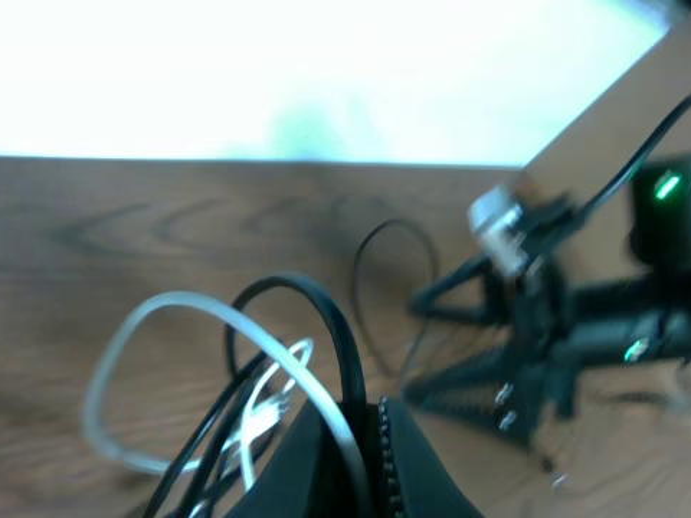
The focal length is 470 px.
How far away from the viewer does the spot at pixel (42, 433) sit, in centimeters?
About 38.1 cm
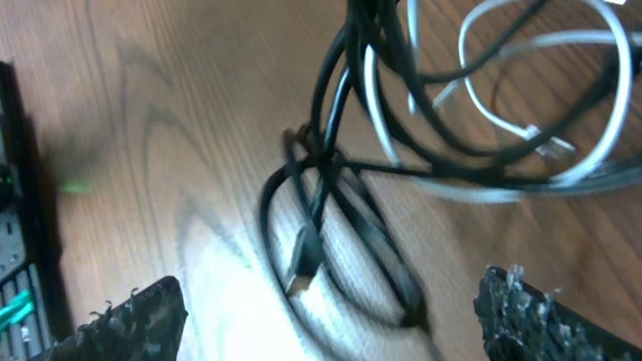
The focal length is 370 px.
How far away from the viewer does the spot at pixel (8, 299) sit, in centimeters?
About 35.8 cm
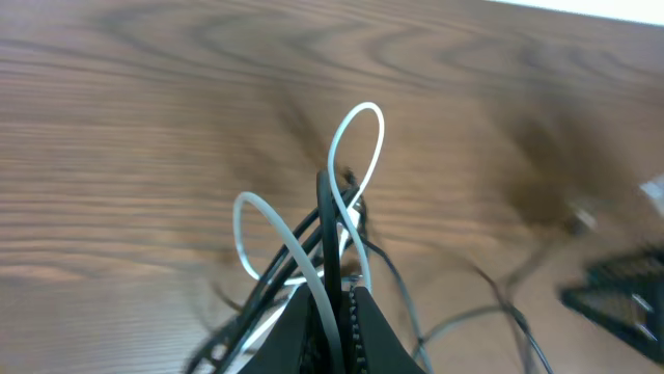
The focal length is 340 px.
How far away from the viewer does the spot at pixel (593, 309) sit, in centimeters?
About 27.7 cm
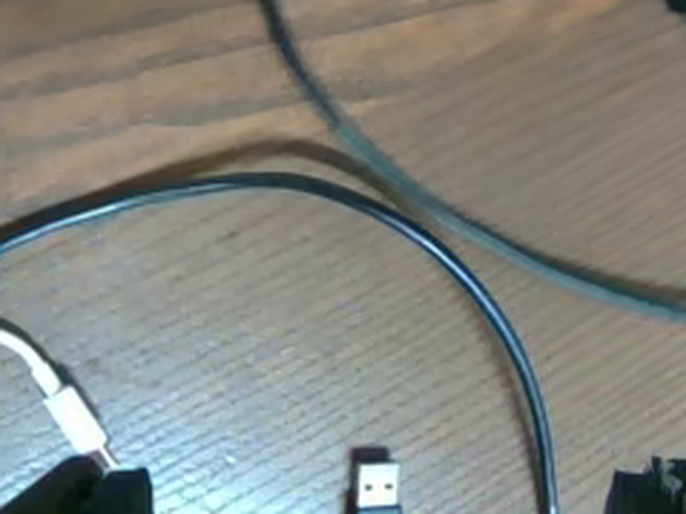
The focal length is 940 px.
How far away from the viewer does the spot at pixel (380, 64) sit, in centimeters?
About 27.1 cm
